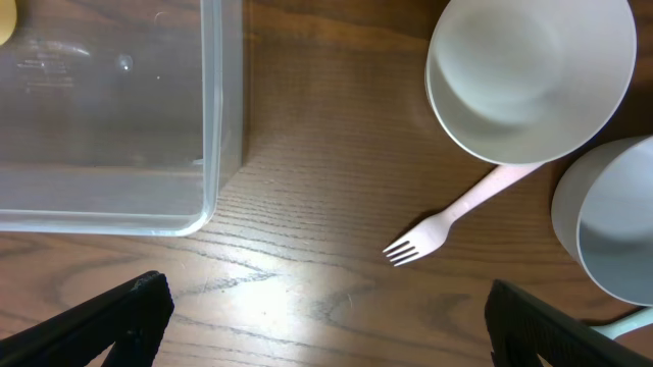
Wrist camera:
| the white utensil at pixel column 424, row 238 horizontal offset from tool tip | 0.077 m to the right |
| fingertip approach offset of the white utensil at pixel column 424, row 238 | 0.144 m |
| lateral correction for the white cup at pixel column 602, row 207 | right |
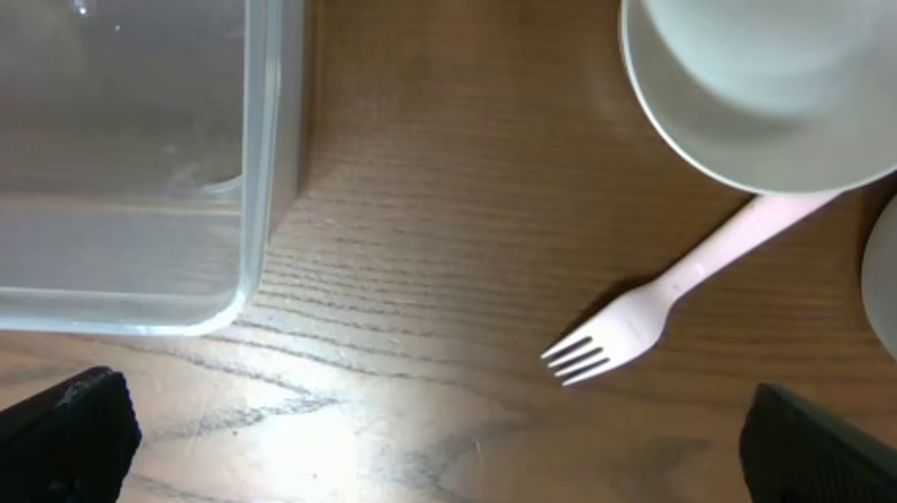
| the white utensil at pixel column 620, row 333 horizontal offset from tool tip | 0.077 m to the right |
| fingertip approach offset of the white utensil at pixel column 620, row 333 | 0.142 m |
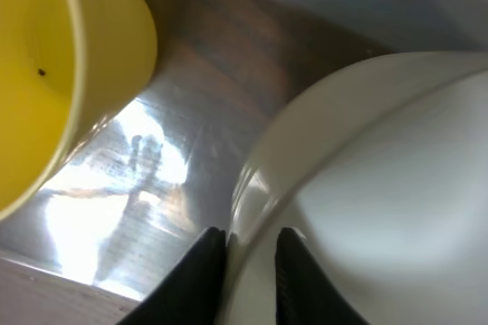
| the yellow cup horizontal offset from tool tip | 0.088 m to the left |
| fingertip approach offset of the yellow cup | 0.072 m |
